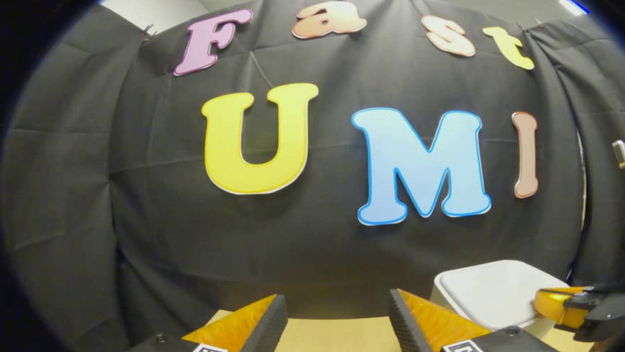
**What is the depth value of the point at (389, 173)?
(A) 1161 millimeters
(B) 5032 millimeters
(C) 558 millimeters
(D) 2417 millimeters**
C

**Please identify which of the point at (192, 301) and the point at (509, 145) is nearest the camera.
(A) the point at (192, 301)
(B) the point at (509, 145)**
B

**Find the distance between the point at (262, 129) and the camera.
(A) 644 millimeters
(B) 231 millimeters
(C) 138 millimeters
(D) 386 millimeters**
A

